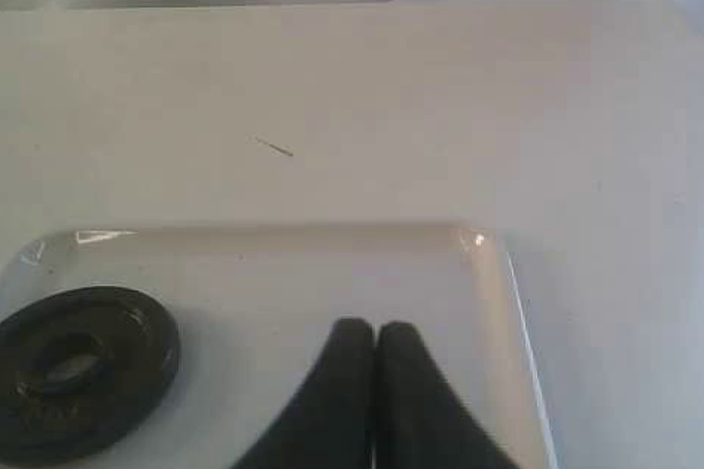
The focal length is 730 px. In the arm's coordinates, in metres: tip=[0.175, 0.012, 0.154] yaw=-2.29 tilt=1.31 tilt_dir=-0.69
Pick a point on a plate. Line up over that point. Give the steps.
Plate: at (64, 369)
Going straight down, the gripper lands: below the image
Offset right in the image ≈ -0.148 m
Offset up in the image ≈ 0.135 m
Image right, in the arm's axes = (cos(yaw), sin(yaw)) = (cos(-2.29), sin(-2.29)) = (-0.659, -0.752)
Image up, in the arm's axes = (-sin(yaw), cos(yaw)) = (0.752, -0.659)
Move = offset right · image right + offset up · image up = -0.148 · (-0.659, -0.752) + 0.135 · (0.752, -0.659) = (0.199, 0.022) m
New position = tip + move = (0.175, 0.012) + (0.199, 0.022) = (0.374, 0.034) m
Length of the move = √(0.199² + 0.022²) = 0.200 m
Lined up before the move (within 0.02 m)? 0.200 ≥ 0.02, so no
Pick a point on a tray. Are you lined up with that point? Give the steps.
Tray: at (496, 295)
Going straight down, the gripper lands: below the image
Offset right in the image ≈ 0.048 m
Offset up in the image ≈ 0.173 m
Image right, in the arm's axes = (cos(yaw), sin(yaw)) = (cos(-2.29), sin(-2.29)) = (-0.659, -0.752)
Image up, in the arm's axes = (-sin(yaw), cos(yaw)) = (0.752, -0.659)
Move = offset right · image right + offset up · image up = 0.048 · (-0.659, -0.752) + 0.173 · (0.752, -0.659) = (0.098, -0.150) m
New position = tip + move = (0.175, 0.012) + (0.098, -0.150) = (0.273, -0.138) m
Length of the move = √(0.098² + (-0.150)²) = 0.179 m
Lined up (within 0.02 m)? 0.179 ≥ 0.02, so no
